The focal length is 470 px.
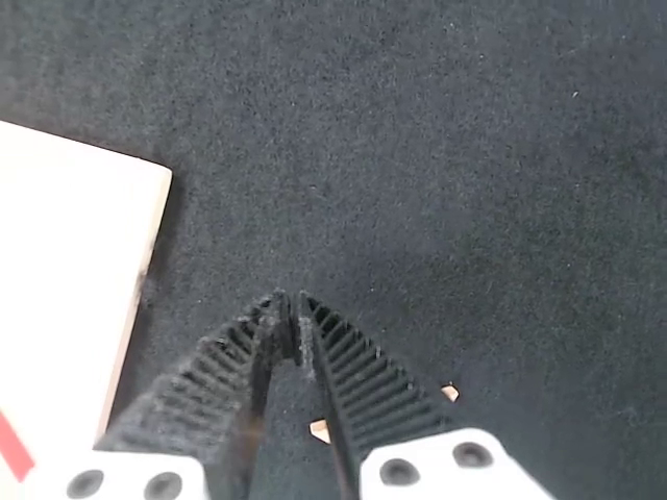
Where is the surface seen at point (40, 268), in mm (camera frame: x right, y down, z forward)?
(-89, 8, 148)

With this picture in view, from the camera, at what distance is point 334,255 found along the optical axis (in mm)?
155

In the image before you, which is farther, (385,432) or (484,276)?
(484,276)

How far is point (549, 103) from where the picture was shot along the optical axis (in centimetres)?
16.1

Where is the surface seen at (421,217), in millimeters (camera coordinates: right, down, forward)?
(31, -8, 157)

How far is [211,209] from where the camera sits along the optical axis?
152 millimetres

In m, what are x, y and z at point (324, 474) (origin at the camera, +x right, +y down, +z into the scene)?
(-0.001, 0.075, 0.154)

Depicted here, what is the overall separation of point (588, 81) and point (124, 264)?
0.165m

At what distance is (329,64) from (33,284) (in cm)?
11.7

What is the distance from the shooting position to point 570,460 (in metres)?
0.160

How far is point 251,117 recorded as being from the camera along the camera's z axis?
0.154m

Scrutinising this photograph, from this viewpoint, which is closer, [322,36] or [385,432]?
[385,432]

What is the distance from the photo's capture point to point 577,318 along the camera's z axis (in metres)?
0.161

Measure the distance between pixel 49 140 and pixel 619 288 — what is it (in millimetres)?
192

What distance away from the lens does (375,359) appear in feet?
0.336

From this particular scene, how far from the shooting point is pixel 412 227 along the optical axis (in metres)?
0.157

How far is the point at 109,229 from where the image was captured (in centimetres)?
14.9

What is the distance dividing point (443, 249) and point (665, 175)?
0.082 m

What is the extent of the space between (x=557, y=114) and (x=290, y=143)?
9.1 centimetres

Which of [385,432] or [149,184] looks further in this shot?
[149,184]
